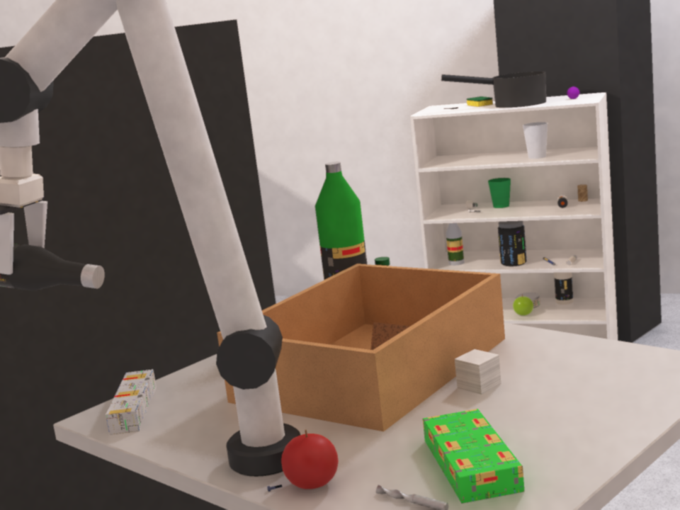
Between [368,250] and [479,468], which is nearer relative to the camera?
[479,468]

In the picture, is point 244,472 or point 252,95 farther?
point 252,95

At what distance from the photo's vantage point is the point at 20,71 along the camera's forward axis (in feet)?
3.885

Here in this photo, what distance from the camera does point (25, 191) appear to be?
1.252 metres

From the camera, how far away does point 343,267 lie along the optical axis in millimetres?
1852

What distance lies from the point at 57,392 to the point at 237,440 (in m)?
0.640

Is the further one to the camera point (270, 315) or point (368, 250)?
point (368, 250)

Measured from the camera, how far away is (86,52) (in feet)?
6.000

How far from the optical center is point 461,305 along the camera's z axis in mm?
1570

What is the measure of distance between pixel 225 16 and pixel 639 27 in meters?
1.828

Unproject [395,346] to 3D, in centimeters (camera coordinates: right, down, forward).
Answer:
(8.1, 13.2, 141.2)

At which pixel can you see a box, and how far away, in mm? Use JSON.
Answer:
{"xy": [472, 456], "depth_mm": 1214}

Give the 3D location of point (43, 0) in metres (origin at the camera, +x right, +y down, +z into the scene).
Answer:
(-1.392, -1.196, 4.560)

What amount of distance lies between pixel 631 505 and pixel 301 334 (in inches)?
45.92

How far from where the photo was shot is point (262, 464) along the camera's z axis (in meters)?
1.297

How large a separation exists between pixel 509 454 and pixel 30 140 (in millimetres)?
722

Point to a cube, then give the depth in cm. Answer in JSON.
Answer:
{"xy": [477, 371], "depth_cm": 147.9}

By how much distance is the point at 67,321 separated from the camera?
1.849 metres

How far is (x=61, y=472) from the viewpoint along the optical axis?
1.869 meters
